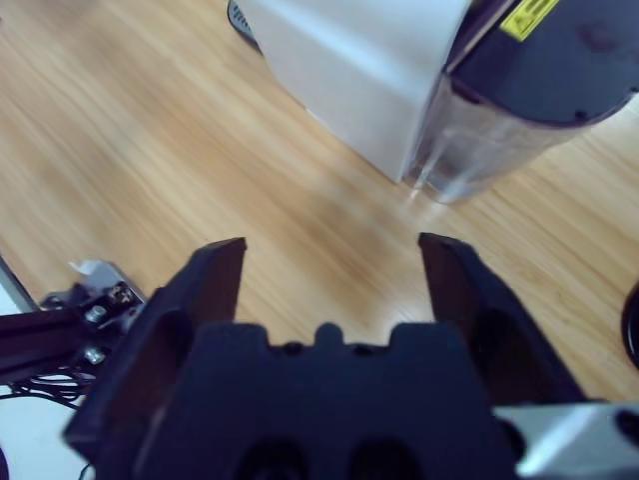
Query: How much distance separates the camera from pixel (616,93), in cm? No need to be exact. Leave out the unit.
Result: 12
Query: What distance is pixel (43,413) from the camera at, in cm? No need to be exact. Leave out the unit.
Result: 34
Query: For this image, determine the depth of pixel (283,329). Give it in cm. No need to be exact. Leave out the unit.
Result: 31
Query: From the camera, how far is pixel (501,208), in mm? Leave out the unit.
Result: 284
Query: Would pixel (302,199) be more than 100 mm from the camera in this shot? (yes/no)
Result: Yes
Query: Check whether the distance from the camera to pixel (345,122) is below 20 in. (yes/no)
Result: Yes
